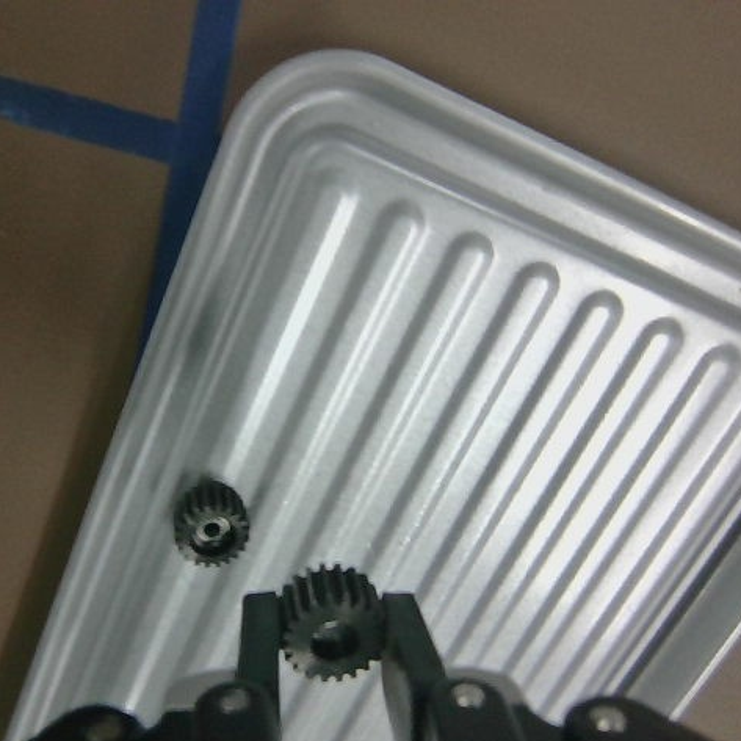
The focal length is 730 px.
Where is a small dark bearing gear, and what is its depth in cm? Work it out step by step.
Position in the image: (332, 614)
Opposite edges: (332, 567), (332, 677)
Apparent size = 677 − 567 = 110 px
Real size ≈ 2.1 cm
Distance = focal length × real size / apparent size = 730 × 2.1 / 110 = 13.9 cm
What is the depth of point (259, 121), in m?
0.171
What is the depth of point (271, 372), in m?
0.199
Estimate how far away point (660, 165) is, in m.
0.187
